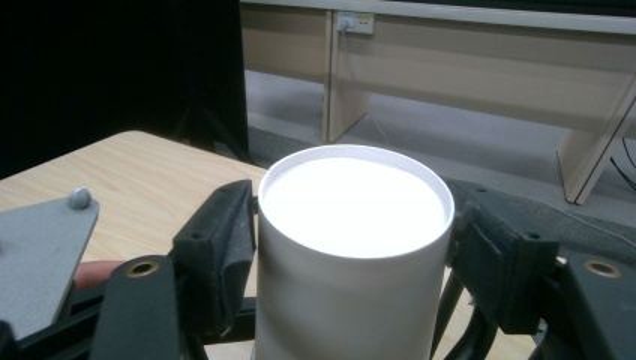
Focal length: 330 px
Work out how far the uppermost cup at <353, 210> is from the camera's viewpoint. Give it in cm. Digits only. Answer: 8.7
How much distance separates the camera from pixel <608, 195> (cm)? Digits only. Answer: 136.2
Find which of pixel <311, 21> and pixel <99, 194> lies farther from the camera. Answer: pixel <311, 21>
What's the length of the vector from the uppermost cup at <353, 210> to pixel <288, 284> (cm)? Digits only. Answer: 2.5
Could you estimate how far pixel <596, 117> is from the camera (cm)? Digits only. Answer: 115.4
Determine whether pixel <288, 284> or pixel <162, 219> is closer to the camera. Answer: pixel <288, 284>
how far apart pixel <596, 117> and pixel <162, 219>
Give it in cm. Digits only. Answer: 144.3
